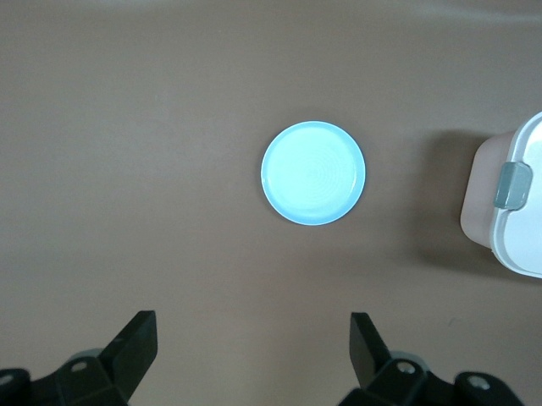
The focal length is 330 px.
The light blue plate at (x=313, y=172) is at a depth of 23.6 in.
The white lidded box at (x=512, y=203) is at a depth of 17.7 in.
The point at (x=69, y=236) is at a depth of 24.6 in.
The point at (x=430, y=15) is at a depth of 22.7 in.
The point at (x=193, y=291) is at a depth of 24.8 in.
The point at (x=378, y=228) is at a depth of 24.2 in.
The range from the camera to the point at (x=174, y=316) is 25.0 in.
